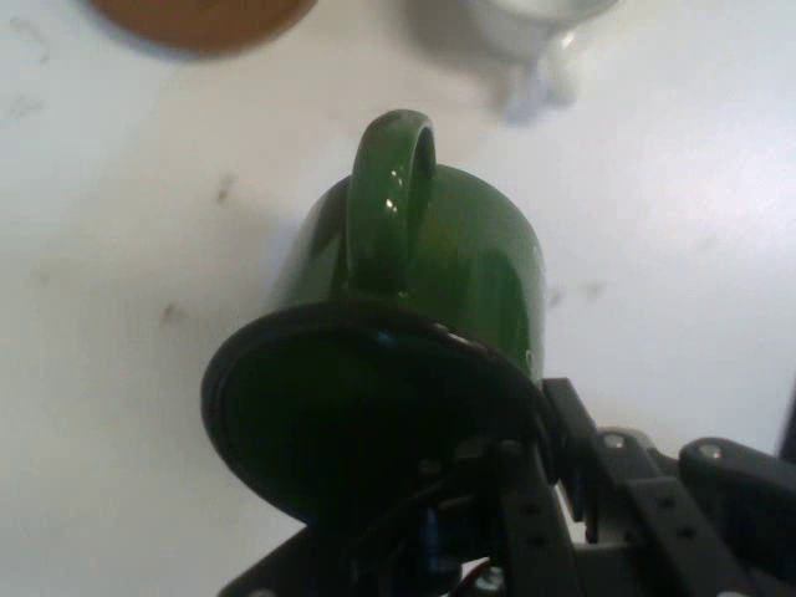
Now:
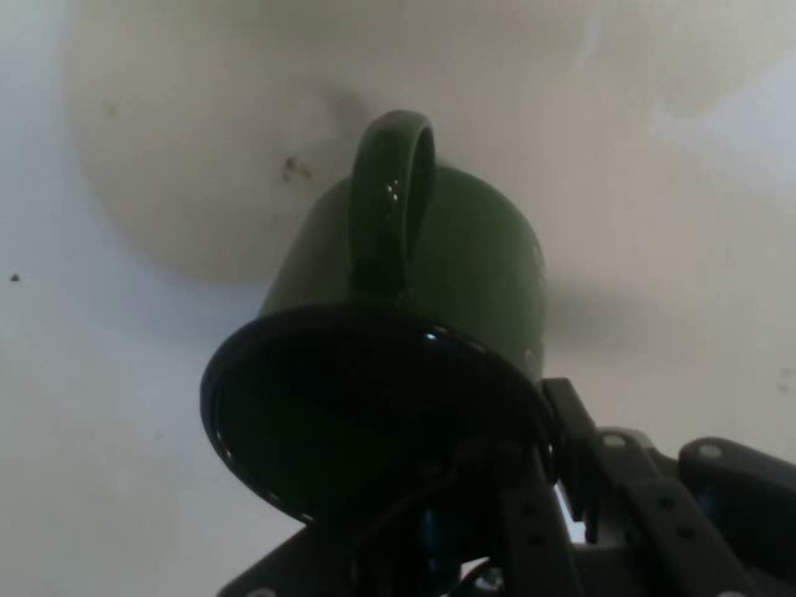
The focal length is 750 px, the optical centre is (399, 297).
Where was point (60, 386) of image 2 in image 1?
out of view
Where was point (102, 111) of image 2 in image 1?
[53, 265]
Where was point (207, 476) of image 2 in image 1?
[100, 557]
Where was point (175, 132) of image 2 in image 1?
[104, 278]
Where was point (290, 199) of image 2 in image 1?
[182, 321]
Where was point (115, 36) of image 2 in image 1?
[69, 216]
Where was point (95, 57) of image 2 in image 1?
[53, 230]
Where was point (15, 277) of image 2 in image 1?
out of view
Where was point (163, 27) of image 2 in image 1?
[103, 211]
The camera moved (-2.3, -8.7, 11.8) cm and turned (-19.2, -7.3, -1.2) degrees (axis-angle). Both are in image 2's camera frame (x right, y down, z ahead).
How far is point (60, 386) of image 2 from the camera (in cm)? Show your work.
Same point in image 1: out of view, so can't triangulate
Depth ≈ 33.1 cm
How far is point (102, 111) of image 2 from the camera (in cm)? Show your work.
Same point in image 1: (53, 265)
Lens distortion: small
With the camera's turn undone = (53, 265) rotated by (19.2, 7.3, 1.2) degrees = (146, 1)
Parallax in y = 1 - 111 = -110 px
Pixels from centre = 1 - 297 = -296 px
Depth = (focal length × move down - pixels from centre × move ahead) / parallax = (750 × (-8.7) - (-296) × 11.8) / (-110) = (-6525 - (-3492.8)) / (-110) = -3032.2 / (-110) = 27.6 cm
